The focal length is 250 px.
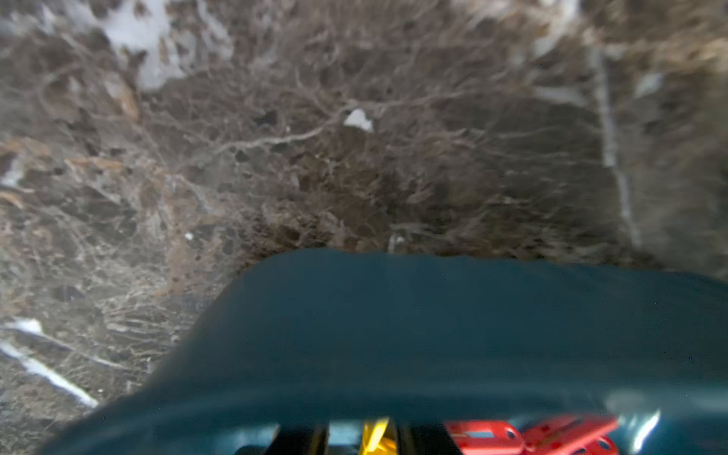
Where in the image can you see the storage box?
(433, 334)

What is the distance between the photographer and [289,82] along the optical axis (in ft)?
0.26

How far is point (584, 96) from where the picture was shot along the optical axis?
3.45 inches

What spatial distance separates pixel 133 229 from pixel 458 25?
124 mm

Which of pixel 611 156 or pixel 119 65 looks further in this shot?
pixel 611 156

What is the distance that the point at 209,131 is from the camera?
0.266ft

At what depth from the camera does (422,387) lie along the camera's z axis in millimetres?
62

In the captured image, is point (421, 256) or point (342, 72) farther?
point (421, 256)

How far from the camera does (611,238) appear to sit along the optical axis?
106 mm

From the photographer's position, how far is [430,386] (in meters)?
0.06

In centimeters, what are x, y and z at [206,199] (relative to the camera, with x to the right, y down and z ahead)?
(-5.2, -0.7, 8.7)

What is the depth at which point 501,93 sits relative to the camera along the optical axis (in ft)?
0.28

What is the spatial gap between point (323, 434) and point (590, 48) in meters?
0.14

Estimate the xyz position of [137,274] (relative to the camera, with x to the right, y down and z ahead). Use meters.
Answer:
(-0.081, 0.018, 0.094)

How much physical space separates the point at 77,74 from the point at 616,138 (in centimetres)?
17.7

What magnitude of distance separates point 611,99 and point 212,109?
134 mm

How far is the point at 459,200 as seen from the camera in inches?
3.75
